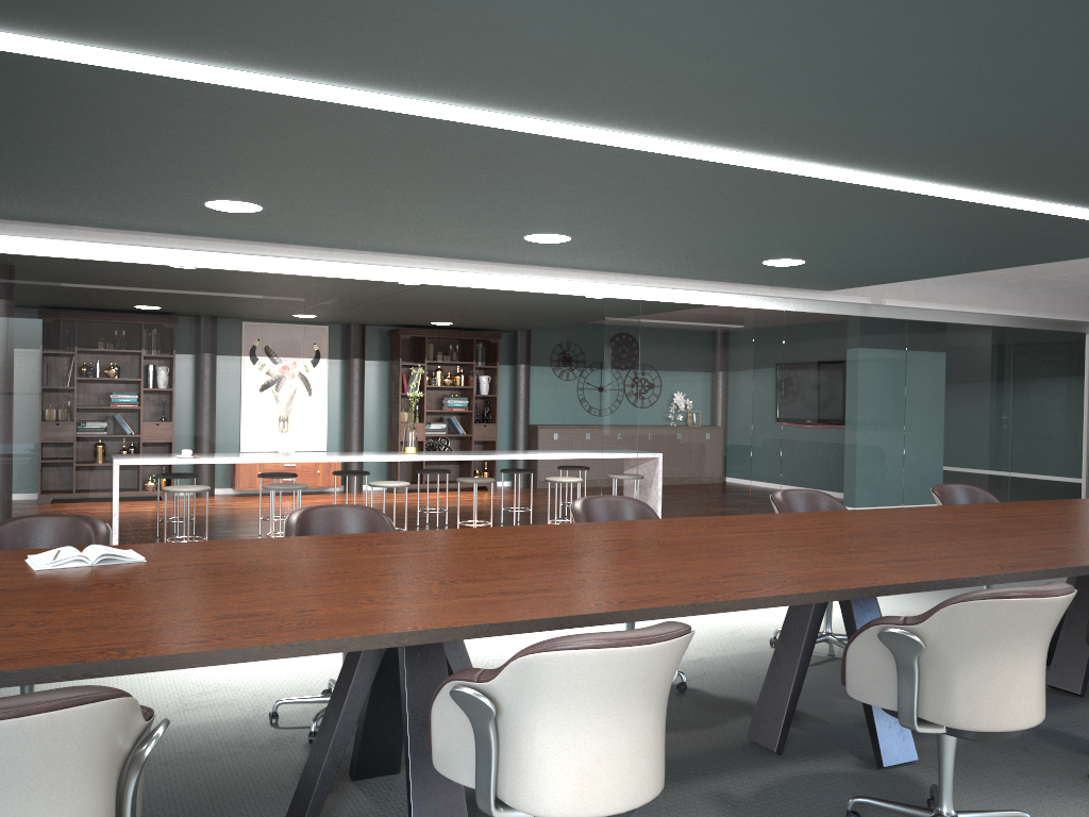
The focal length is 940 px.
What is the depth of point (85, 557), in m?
2.659
